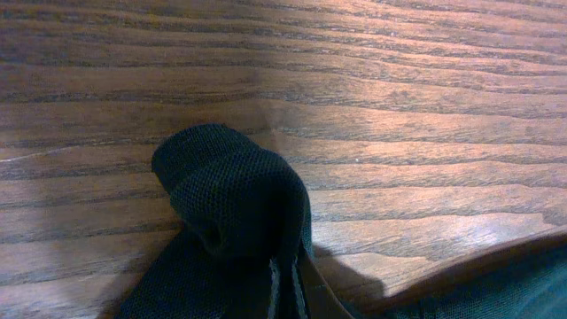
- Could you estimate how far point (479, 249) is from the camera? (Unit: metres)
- around 0.148 metres
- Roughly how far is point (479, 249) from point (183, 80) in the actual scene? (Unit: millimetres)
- around 161 millimetres
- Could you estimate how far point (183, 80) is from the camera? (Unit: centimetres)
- around 9.1 centimetres
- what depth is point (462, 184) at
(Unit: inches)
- around 5.4 inches
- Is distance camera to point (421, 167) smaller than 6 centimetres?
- nope
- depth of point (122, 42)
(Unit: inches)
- around 3.3 inches
